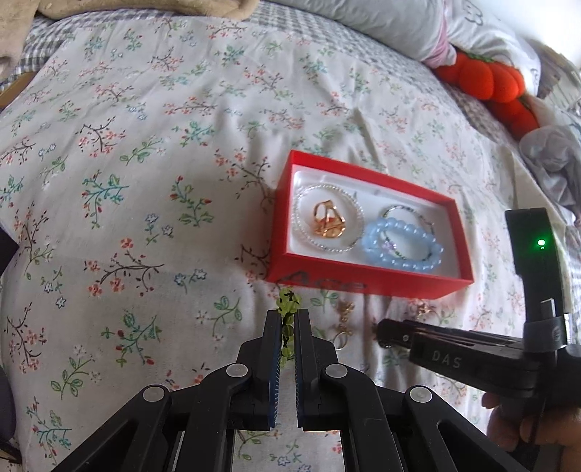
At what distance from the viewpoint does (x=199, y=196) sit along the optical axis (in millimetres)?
216

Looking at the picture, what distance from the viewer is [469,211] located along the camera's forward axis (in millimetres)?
335

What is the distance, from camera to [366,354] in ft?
0.68

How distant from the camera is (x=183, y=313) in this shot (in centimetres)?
17.3

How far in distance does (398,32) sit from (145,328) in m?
0.80

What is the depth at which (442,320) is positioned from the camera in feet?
0.77

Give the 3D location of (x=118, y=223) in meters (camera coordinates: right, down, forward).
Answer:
(-0.140, -0.017, 0.181)

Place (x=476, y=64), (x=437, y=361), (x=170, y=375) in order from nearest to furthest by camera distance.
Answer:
(x=437, y=361), (x=170, y=375), (x=476, y=64)

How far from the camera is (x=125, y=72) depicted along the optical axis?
27.2 cm

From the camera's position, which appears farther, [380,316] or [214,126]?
[214,126]

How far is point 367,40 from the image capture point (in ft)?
1.70

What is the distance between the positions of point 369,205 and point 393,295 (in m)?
0.09

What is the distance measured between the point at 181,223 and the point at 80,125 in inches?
7.29

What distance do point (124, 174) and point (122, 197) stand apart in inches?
0.99

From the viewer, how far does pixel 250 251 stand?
8.32 inches

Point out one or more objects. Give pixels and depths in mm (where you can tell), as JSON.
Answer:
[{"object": "grey pillow", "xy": [381, 21]}, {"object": "green beaded bracelet", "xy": [288, 312]}, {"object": "red box", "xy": [363, 281], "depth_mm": 202}, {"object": "floral bedsheet", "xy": [145, 163], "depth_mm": 210}, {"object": "clear bead bracelet", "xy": [328, 221]}, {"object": "red plush toy", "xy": [487, 80], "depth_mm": 521}]

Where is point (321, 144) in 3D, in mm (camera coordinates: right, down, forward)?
(37, -118, 298)
